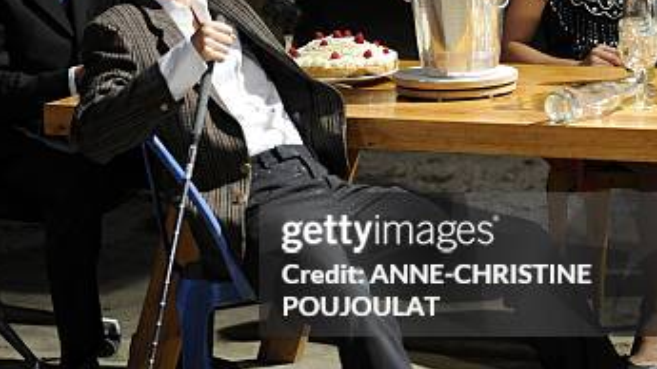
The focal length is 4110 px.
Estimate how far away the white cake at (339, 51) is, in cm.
838.6
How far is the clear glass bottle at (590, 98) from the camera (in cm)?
780.5
